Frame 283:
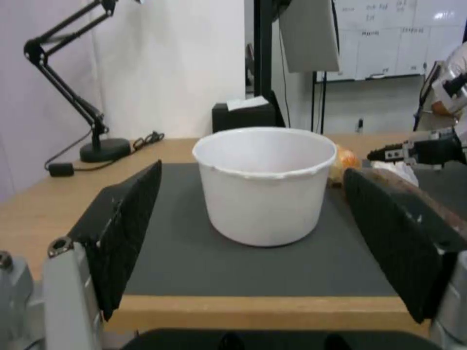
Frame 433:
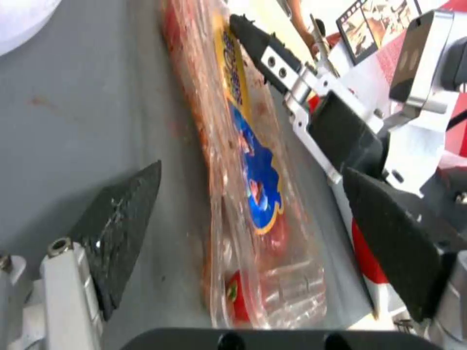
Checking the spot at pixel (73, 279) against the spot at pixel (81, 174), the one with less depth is the spot at pixel (73, 279).
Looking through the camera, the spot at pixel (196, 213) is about 14 cm away.
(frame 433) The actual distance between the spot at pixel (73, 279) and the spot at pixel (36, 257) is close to 3 cm.
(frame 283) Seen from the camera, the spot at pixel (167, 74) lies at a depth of 83 cm.
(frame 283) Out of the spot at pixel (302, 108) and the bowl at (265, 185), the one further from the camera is the spot at pixel (302, 108).
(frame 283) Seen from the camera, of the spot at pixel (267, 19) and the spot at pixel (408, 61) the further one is the spot at pixel (408, 61).
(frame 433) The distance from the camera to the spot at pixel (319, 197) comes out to 33 cm.
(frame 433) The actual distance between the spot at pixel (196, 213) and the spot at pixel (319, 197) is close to 23 cm.
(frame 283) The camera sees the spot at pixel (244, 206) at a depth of 31 cm.
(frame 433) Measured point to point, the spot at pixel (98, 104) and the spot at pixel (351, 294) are 31 cm apart.
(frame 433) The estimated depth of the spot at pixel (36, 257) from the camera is 8 cm.
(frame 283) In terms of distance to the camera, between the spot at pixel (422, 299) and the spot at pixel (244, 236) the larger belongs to the spot at pixel (244, 236).
